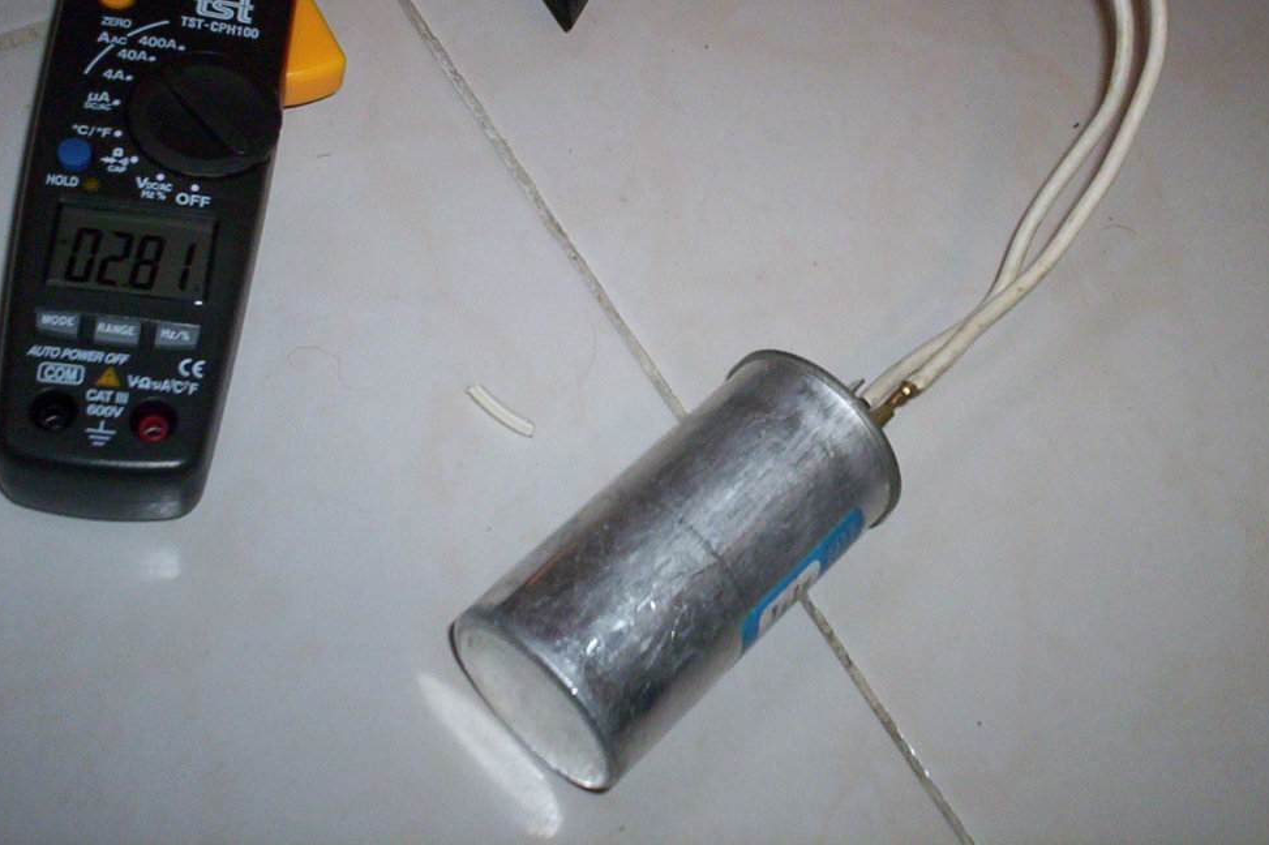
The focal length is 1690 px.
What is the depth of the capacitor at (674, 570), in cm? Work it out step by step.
Edges: (507, 729), (849, 390)
Physical size ≈ 10.0 cm
Size in pixels = √((849 - 507)² + (729 - 390)²) = 482 px
Distance from the camera = focal length · physical size / size in pixels = 1690 · 10.0 / 482 = 35.1 cm
